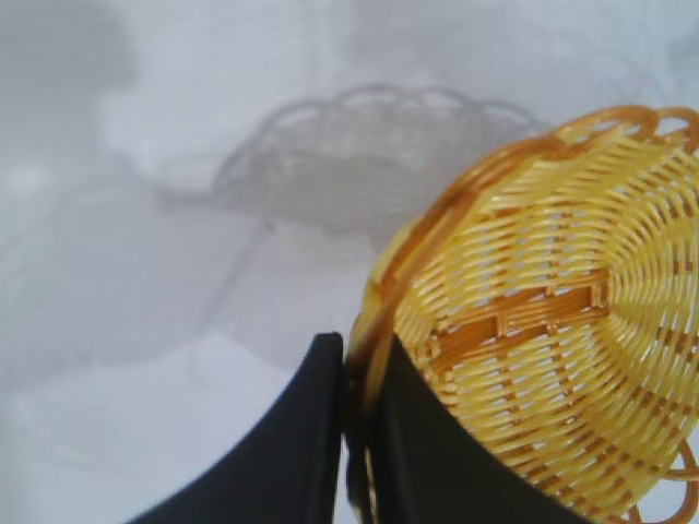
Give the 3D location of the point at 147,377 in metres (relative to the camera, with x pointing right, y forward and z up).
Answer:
(-0.083, 0.225, -0.052)

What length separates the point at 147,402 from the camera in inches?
8.97

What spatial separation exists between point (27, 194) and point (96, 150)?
2.7 cm

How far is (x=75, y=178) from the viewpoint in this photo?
0.655ft

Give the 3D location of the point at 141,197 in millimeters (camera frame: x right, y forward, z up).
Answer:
(-79, 209, 19)

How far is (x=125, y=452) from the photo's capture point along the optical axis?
229 mm

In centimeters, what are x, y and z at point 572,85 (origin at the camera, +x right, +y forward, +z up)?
(10.0, 26.2, 7.5)

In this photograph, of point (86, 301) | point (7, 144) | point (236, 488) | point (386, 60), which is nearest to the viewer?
point (236, 488)

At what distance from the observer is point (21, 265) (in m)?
0.199

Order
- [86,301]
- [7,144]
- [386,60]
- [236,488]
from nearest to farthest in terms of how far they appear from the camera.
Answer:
[236,488], [7,144], [86,301], [386,60]

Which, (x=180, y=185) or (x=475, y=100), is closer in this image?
(x=180, y=185)

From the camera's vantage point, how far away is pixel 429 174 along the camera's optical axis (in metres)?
0.247

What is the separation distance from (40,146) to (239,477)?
167 millimetres

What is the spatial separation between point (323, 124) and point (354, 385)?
0.148m

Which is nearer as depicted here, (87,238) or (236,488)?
(236,488)

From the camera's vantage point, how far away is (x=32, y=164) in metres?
0.194

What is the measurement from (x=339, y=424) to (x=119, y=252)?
15.4 cm

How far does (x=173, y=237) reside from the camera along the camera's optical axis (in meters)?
0.217

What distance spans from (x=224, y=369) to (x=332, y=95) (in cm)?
12.2

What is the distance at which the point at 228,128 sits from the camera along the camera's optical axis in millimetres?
215

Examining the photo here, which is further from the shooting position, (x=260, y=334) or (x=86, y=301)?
(x=260, y=334)

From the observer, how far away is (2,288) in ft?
0.653

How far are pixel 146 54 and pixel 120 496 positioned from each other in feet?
0.573
